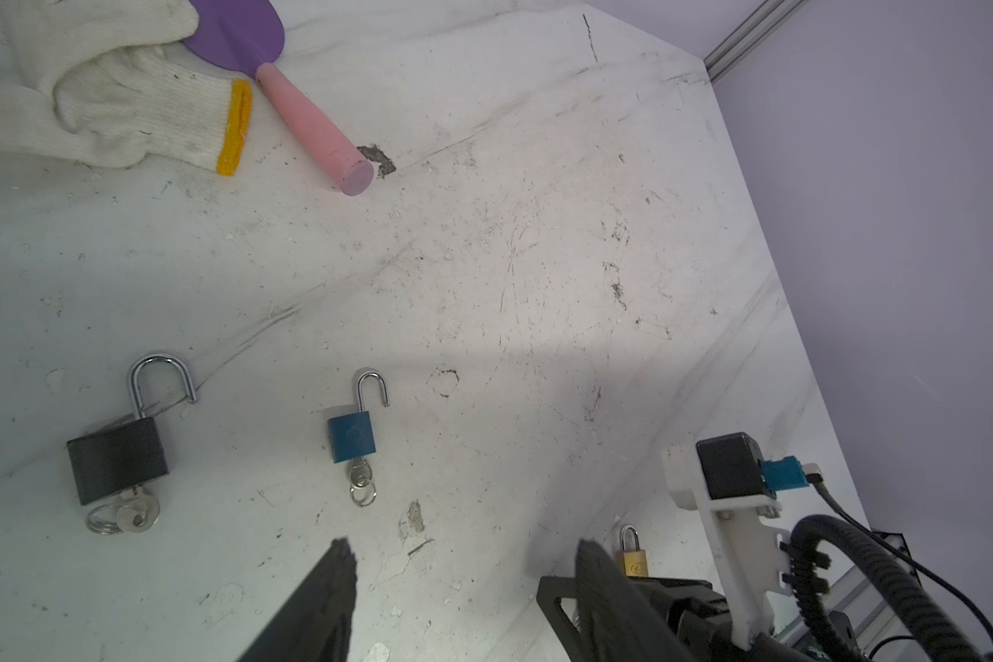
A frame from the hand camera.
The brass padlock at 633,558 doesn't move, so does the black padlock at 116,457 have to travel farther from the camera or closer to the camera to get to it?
Farther.
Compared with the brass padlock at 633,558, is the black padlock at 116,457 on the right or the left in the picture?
Left.
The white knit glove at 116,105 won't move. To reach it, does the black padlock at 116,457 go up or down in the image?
Up.
